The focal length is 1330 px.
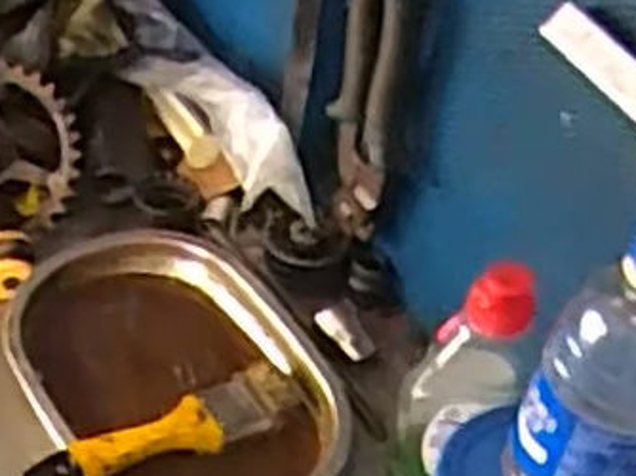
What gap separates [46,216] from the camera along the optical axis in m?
0.840

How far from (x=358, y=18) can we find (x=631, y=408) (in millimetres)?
273

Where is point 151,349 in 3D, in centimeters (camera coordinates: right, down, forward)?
(-9.7, 6.5, 77.8)

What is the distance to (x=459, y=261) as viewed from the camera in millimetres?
789

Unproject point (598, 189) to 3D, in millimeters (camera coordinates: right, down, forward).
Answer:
(140, -24, 700)

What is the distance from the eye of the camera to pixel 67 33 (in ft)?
2.878

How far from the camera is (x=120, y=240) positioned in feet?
2.652

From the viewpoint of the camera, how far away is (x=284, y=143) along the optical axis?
0.812 meters

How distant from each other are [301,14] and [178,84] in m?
0.102

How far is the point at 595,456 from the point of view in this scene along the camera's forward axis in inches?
22.01

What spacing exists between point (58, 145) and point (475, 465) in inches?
14.32

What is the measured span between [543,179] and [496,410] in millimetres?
139

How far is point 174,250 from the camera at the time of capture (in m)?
0.807

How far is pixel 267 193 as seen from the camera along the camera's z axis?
819mm

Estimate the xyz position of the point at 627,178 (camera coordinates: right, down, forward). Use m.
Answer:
(0.150, -0.028, 0.683)

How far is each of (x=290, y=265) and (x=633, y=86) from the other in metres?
0.294

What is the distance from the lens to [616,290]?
0.546m

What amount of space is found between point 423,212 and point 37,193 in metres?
0.245
